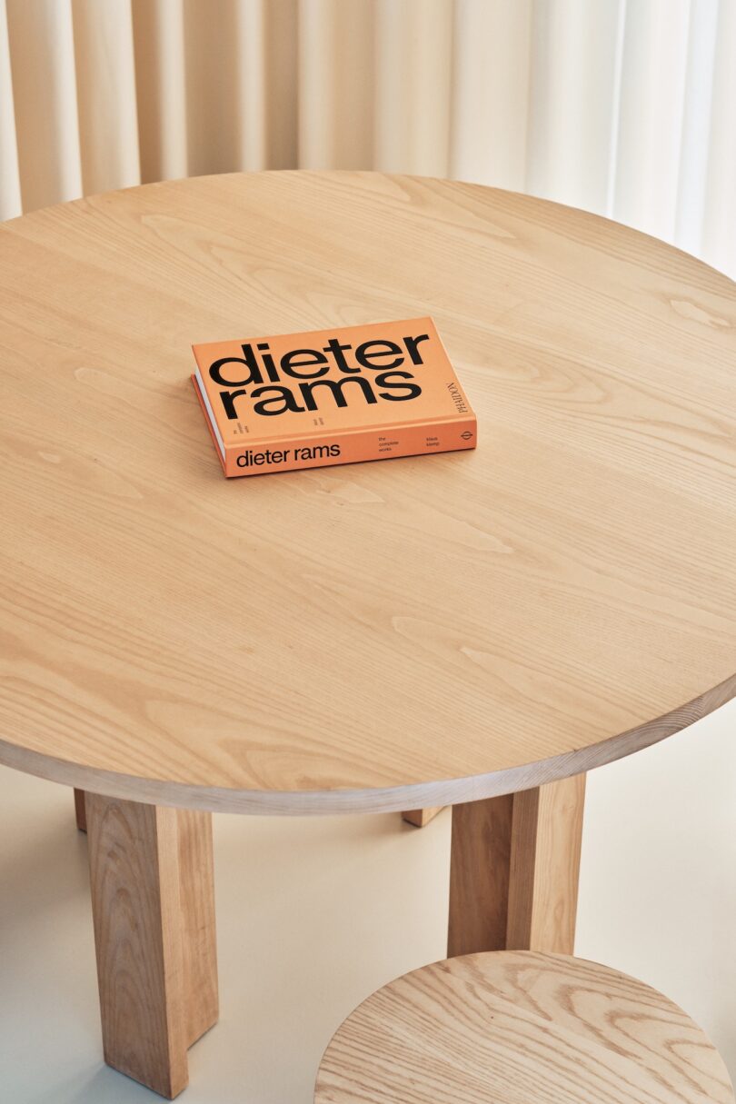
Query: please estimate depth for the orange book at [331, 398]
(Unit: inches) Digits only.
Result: 83.2
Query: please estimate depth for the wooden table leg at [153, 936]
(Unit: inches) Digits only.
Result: 86.9
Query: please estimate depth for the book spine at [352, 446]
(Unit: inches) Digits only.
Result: 81.6
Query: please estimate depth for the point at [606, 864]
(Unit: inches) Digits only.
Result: 104.5
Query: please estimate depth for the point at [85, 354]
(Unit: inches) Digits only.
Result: 87.6
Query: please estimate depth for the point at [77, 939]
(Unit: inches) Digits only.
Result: 99.5
